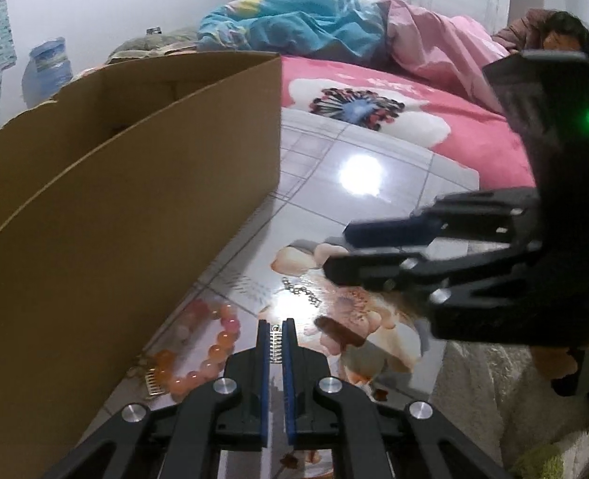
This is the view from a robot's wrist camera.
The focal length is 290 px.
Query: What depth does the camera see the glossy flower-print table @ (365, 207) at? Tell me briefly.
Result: 23.4 cm.
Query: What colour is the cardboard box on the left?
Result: Brown
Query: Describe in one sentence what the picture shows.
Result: Black gripper fingers reach over a glossy flower-print table with a bead bracelet and small silver pieces on it, beside a cardboard box, with another black gripper on the right and a bed behind.
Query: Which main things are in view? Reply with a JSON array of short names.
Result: ["cardboard box", "table", "bead bracelet", "small silver pieces", "black grippers", "flowered blanket", "plastic bottle"]
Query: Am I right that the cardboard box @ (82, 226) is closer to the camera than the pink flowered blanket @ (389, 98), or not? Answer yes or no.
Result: yes
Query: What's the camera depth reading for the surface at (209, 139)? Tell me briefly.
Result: Maybe 13.7 cm.
